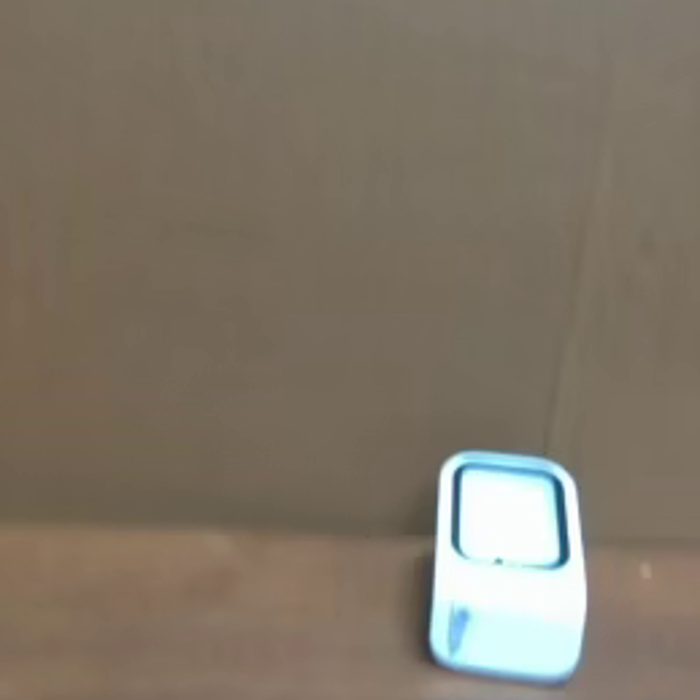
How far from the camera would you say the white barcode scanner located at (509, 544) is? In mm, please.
Maybe 539 millimeters.
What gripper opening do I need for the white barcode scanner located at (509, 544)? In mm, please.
Close to 88 millimeters.
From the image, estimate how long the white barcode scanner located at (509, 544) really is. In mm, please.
Estimated 140 millimeters.
